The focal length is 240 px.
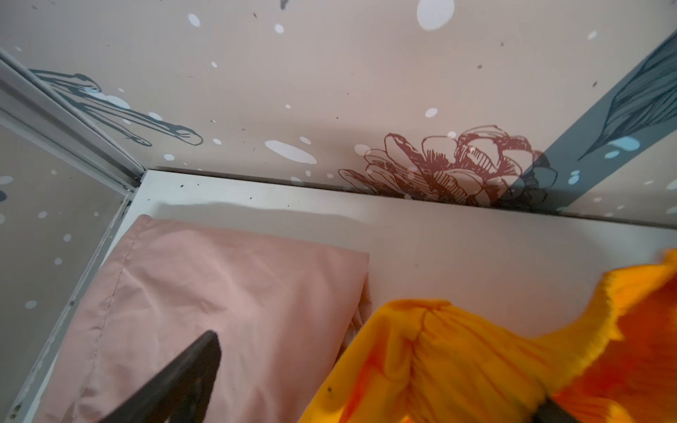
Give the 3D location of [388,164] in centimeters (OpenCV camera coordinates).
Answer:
(6.4, -4.8, 29.7)

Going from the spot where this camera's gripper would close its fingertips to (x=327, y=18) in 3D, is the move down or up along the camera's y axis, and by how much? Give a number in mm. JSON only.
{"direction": "up", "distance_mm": 176}

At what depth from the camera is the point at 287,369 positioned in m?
0.208

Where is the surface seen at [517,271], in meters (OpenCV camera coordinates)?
(0.215, 0.073, 0.283)

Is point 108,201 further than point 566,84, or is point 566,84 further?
point 108,201

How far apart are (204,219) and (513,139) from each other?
0.374m

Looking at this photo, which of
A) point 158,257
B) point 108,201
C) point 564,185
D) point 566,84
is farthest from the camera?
point 108,201

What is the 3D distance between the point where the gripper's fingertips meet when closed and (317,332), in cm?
14.0

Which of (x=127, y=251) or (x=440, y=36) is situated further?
(x=127, y=251)

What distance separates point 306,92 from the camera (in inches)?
8.81

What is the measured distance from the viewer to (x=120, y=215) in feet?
1.234

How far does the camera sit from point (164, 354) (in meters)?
0.217

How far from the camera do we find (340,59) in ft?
0.638

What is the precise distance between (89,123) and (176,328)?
10.66 inches

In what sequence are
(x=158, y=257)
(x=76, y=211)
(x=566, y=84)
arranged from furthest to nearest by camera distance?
1. (x=76, y=211)
2. (x=158, y=257)
3. (x=566, y=84)

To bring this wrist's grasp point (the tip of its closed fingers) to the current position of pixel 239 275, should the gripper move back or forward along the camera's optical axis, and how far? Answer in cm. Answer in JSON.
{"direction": "forward", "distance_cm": 14.7}

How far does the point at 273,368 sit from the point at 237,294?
0.239 feet

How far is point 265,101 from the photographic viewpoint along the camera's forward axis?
0.240 meters

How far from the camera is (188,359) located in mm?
79

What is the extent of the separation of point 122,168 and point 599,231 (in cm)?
65.5

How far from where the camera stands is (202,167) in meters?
0.357

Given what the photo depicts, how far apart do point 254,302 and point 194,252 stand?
0.087 m

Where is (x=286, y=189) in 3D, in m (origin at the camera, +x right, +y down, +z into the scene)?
(-0.071, -0.022, 0.334)

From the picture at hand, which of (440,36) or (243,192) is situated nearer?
(440,36)

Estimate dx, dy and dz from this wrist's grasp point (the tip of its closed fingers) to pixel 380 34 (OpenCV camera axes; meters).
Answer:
(0.033, -0.168, 0.080)

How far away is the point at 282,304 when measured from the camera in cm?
22.8

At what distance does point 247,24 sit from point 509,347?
0.232 metres
